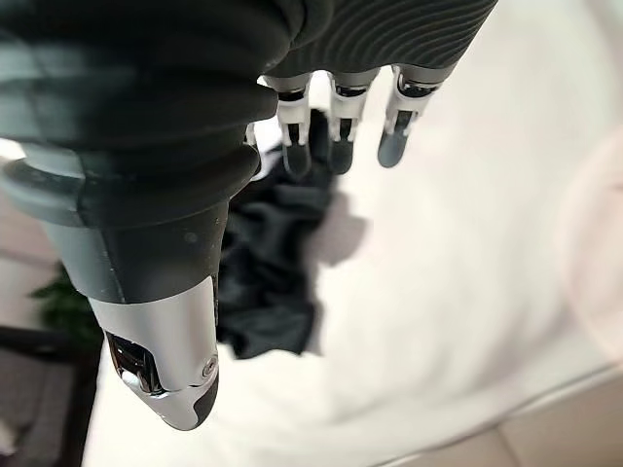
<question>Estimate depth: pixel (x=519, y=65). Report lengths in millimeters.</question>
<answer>about 278mm</answer>
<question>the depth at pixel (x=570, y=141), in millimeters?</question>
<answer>about 241mm</answer>
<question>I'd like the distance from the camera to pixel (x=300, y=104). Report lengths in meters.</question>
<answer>about 0.131m</answer>
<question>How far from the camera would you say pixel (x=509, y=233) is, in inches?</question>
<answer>about 10.1in</answer>
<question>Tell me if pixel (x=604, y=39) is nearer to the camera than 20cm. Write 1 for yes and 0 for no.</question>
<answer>0</answer>
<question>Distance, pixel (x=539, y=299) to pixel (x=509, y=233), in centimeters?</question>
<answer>about 5.9cm</answer>
